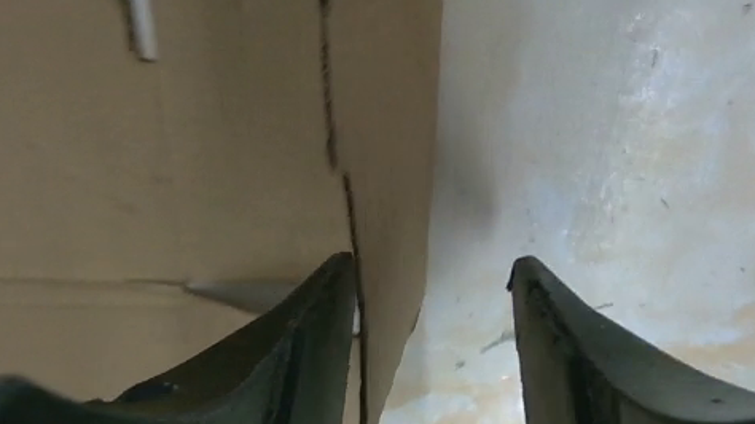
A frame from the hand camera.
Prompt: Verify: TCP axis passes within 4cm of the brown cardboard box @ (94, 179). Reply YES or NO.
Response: NO

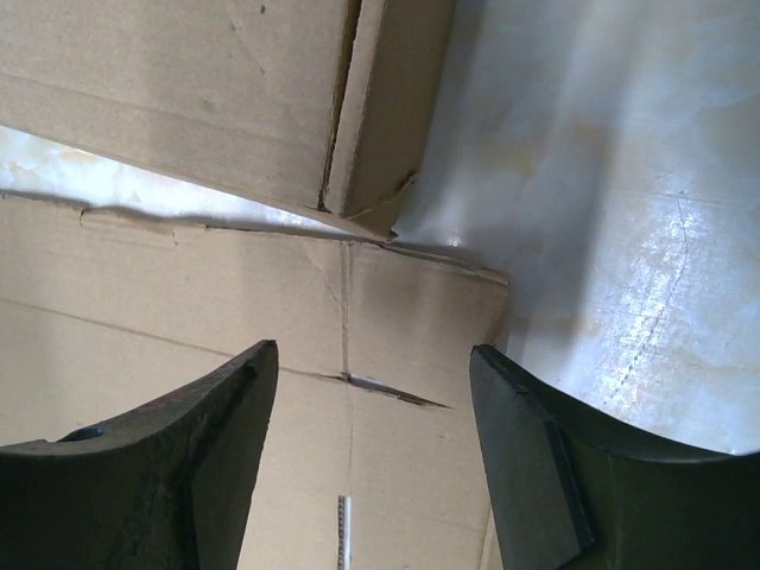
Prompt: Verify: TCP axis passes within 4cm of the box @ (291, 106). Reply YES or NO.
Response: NO

